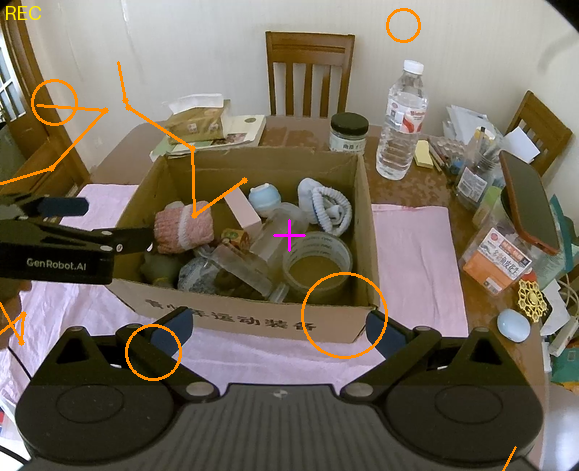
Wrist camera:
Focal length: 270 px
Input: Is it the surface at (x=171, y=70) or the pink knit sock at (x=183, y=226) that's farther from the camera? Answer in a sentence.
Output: The surface at (x=171, y=70) is the farther one.
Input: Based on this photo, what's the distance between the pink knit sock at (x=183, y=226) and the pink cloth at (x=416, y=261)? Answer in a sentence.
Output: That's roughly 31.8 centimeters.
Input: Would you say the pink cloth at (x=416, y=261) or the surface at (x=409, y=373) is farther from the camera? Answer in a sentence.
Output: The pink cloth at (x=416, y=261) lies farther out.
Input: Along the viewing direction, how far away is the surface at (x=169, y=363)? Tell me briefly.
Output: 6.5 centimeters.
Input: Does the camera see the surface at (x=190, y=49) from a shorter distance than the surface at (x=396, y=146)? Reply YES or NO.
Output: NO.
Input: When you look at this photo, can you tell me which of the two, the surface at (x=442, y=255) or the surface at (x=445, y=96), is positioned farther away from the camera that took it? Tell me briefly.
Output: Probably the surface at (x=445, y=96).
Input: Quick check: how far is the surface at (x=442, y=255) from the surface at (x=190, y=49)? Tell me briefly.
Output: Close to 138.2 centimeters.
